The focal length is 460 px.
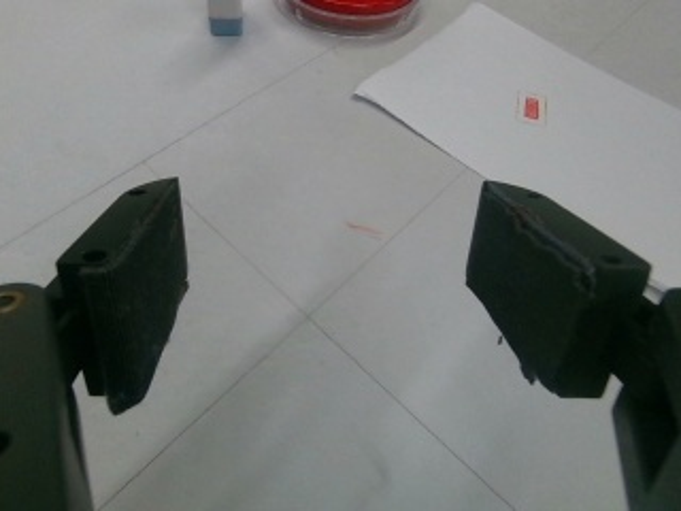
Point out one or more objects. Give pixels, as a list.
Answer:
- dish (356,11)

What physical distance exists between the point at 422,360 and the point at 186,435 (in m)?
0.075

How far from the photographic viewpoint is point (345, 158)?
0.619 ft

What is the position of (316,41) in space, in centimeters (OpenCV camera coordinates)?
(-1.3, -10.6, 22.7)

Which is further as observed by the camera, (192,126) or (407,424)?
(192,126)

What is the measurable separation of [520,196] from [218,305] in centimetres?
9.5

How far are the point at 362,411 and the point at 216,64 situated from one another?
0.165m

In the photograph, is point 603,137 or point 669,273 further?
point 603,137

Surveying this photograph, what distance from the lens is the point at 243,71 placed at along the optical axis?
0.682 ft

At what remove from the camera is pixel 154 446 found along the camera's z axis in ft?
0.404

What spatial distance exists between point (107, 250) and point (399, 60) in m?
0.191

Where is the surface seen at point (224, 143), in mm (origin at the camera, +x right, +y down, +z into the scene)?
(-48, -46, 184)

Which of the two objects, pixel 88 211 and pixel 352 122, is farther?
pixel 352 122

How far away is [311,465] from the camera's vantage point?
5.03 inches

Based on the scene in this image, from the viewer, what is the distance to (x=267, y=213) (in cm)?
16.9

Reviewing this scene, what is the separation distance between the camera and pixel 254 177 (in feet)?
0.581

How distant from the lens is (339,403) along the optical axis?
0.138 m

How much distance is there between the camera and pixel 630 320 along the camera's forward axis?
0.080m
